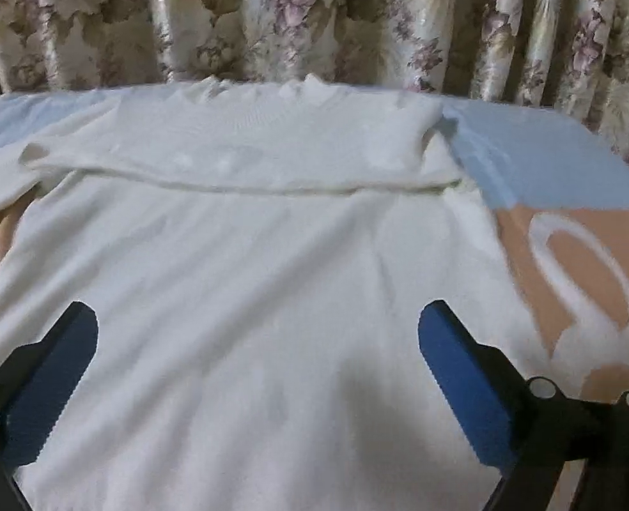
Comparing how far the white knit sweater at pixel (254, 285) and the spot at (336, 19) are from the camera, the farther is the spot at (336, 19).
Between the spot at (373, 76) and the spot at (433, 208), the nearer to the camera turns out to be the spot at (433, 208).
The camera's distance to the spot at (236, 205) comes out to 29 cm.
The range from the camera to the spot at (398, 299) is 24 cm.
From the lens, the spot at (321, 184) is about 32 cm away.
In this image, the depth of the spot at (188, 327) is roughly 21 cm.
